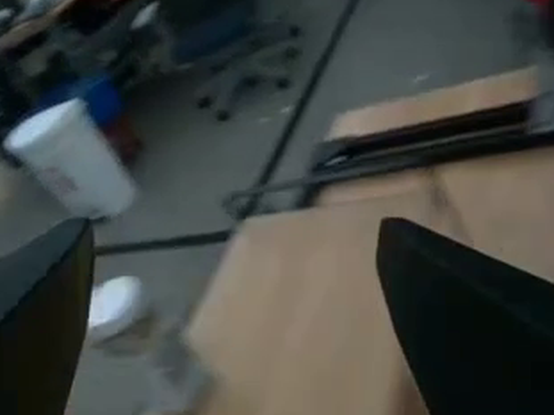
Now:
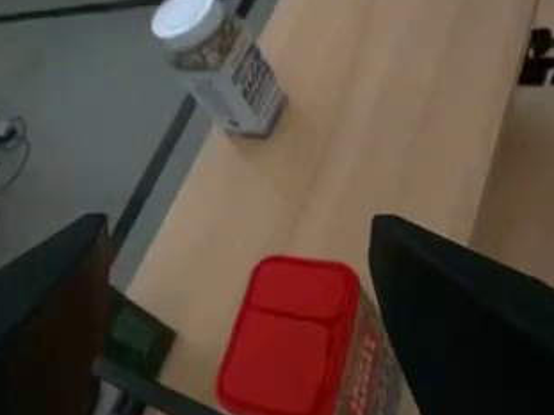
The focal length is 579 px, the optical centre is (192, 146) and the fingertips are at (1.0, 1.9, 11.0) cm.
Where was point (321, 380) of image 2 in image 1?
out of view
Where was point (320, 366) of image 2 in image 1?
out of view
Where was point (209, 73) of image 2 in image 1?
[135, 358]
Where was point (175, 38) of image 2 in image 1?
[103, 326]
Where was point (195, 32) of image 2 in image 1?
[117, 323]
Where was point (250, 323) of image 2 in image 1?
out of view
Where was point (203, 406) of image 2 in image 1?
out of view
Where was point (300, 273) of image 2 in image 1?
out of view
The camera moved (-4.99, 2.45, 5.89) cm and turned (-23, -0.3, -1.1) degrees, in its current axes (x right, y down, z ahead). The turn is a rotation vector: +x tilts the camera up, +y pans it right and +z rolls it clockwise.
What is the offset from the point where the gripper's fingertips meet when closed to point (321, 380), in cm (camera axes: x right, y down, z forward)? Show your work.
Same point in image 1: out of view, so can't triangulate
Estimated depth ~ 20.4 cm
Right of the camera = (x - centre x) * depth / focal length = (321 - 192) * 20.4 / 579 = 4.5 cm
Down from the camera = (y - centre y) * depth / focal length = (380 - 146) * 20.4 / 579 = 8.2 cm
Offset = (right, down, depth) - fingertips = (4.5, 8.2, 20.4) - (1.0, 1.9, 11.0) = (3.5, 6.3, 9.4) cm
If I closed now, would that point be between the fingertips? no
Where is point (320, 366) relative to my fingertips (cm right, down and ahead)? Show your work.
Same point in image 1: out of view, so can't triangulate
Estimated depth ~ 20.7 cm
Right of the camera = (x - centre x) * depth / focal length = (320 - 192) * 20.7 / 579 = 4.6 cm
Down from the camera = (y - centre y) * depth / focal length = (366 - 146) * 20.7 / 579 = 7.9 cm
Offset = (right, down, depth) - fingertips = (4.6, 7.9, 20.7) - (1.0, 1.9, 11.0) = (3.6, 6.0, 9.7) cm
If I closed now, would that point be between the fingertips? no
